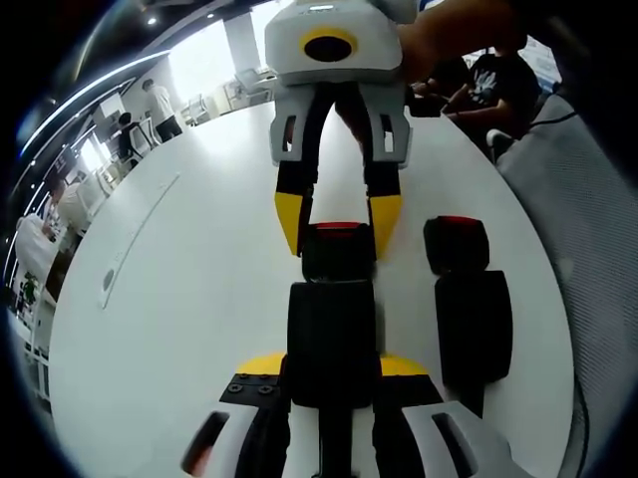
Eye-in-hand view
Report the depth value at the spot at <248, 93>. Tell me briefly.
Answer: Somewhere near 159.8 cm.
How far does the camera sit from the spot at <370, 272>? Tell me briefly.
Answer: The depth is 15.0 cm.
the camera and the spot at <233, 276> less than 43 cm apart? (Y/N)
Answer: Y.
Give me the depth of the spot at <151, 235>. Tell me briefly.
Answer: I'd estimate 23.3 cm.
how far is the spot at <248, 93> from the spot at <233, 276> in real life
Tell me briefly.
Answer: Approximately 233.0 cm.
